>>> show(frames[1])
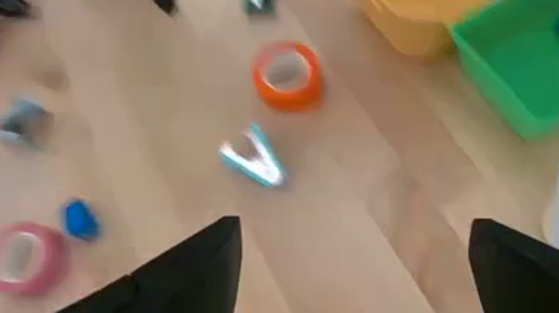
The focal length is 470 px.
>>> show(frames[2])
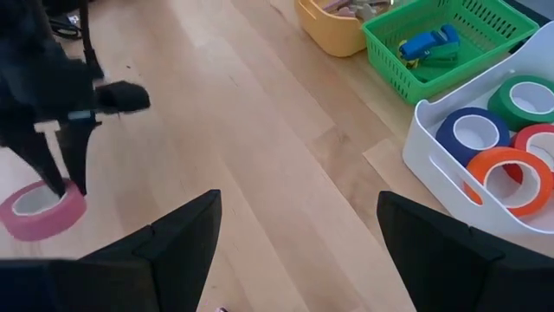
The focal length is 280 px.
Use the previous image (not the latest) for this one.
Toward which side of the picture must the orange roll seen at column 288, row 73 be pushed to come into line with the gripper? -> right
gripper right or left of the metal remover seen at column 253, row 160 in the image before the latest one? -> right
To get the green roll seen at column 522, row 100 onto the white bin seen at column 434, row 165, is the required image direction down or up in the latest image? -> down
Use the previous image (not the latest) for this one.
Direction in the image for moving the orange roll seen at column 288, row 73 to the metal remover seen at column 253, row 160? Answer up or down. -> down
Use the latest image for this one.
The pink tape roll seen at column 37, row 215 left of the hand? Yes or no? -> Yes.
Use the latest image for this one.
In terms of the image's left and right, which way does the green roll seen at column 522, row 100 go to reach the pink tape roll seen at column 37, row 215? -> left
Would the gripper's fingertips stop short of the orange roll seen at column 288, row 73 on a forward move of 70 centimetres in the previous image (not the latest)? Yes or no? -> No.
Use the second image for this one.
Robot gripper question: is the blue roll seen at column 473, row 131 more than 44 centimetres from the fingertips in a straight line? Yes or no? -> No.
